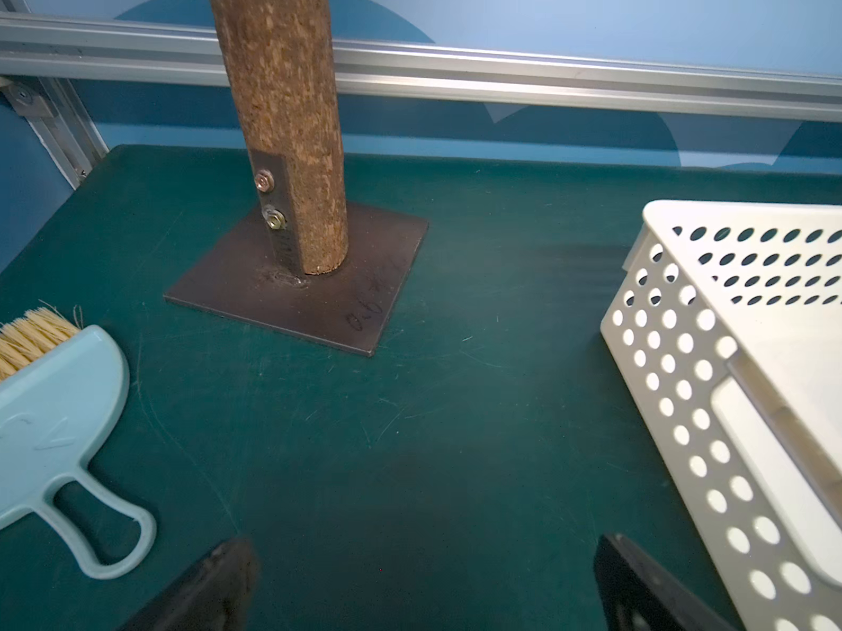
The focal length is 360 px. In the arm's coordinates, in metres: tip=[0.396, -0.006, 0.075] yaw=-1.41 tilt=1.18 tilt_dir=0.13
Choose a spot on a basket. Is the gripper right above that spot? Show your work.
Basket: pixel (770, 327)
Where the gripper would land: (416, 583)
Offset right in the picture ≈ 0.244 m
Offset up in the picture ≈ 0.140 m
Picture right, in the arm's axes = (cos(yaw), sin(yaw)) = (cos(-1.41), sin(-1.41)) = (0.160, -0.987)
Picture up, in the arm's axes = (-sin(yaw), cos(yaw)) = (0.987, 0.160)
Move = offset right × picture right + offset up × picture up = 0.244 × (0.160, -0.987) + 0.140 × (0.987, 0.160) = (0.177, -0.218) m
New position = tip + move = (0.396, -0.006) + (0.177, -0.218) = (0.573, -0.224) m
Distance to move = √(0.177² + (-0.218)²) = 0.281 m
Lined up (within 0.02 m)? 0.281 ≥ 0.02, so no
